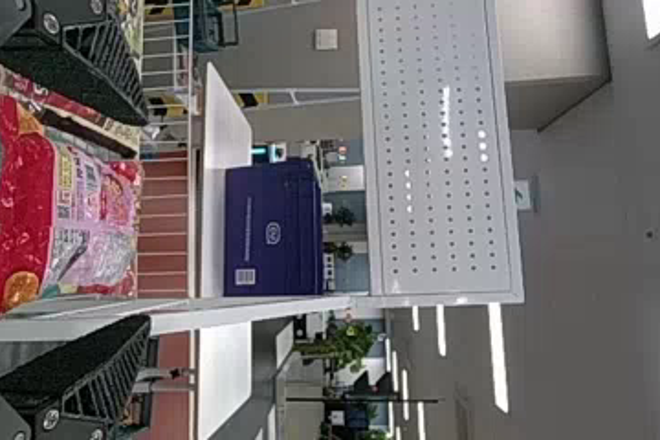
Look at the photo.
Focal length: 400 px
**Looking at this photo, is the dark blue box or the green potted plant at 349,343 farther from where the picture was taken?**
the green potted plant

